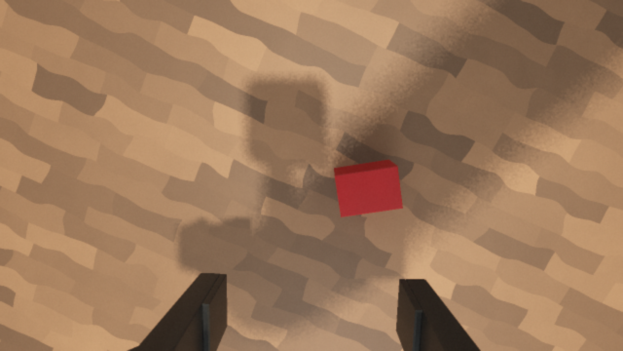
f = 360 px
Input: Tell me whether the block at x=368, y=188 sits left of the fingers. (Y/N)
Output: N
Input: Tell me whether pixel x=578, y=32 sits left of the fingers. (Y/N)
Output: N
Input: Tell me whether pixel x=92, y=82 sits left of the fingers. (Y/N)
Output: Y
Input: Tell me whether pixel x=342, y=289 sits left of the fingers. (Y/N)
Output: N
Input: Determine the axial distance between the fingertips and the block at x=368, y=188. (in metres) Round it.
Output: 0.08
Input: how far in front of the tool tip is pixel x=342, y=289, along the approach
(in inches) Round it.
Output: 4
